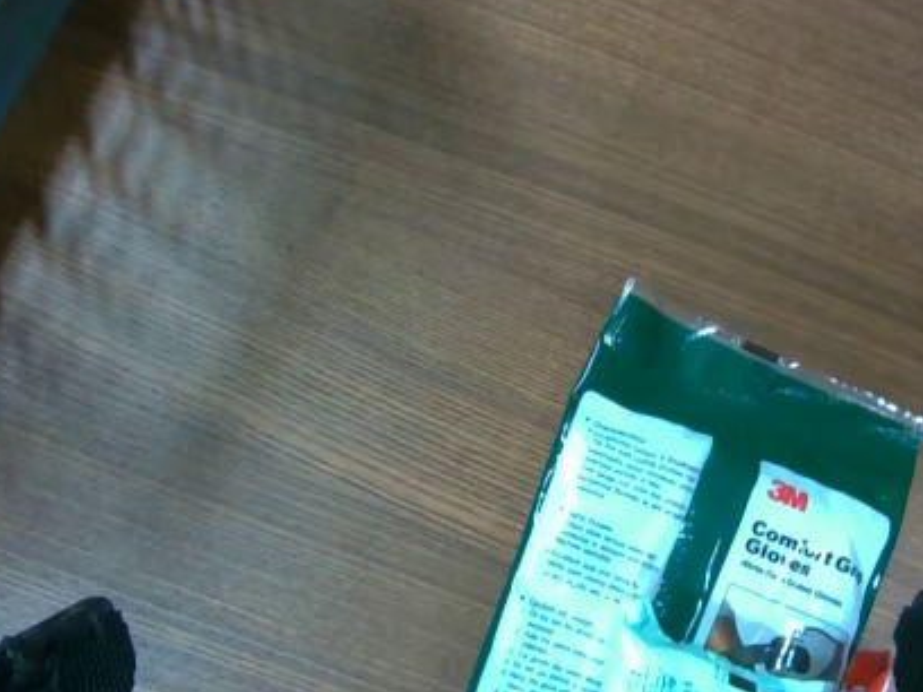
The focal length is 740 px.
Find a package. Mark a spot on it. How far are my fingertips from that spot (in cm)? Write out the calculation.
Where the fingertips would meet: at (509, 640), depth ≈ 9.5 cm
Package: at (731, 469), depth ≈ 27.2 cm
Ahead = object depth - fingertip depth = 27.2 - 9.5 = 17.7 cm
Right of the fingertips ≈ 8.1 cm
Down from the fingertips ≈ -0.1 cm
Total distance = √(ahead² + right² + down²) = √(17.7² + 8.1² + (-0.1)²) = 19.5 cm
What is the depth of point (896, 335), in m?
0.30
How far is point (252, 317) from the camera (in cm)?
28.1
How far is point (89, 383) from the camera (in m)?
0.27
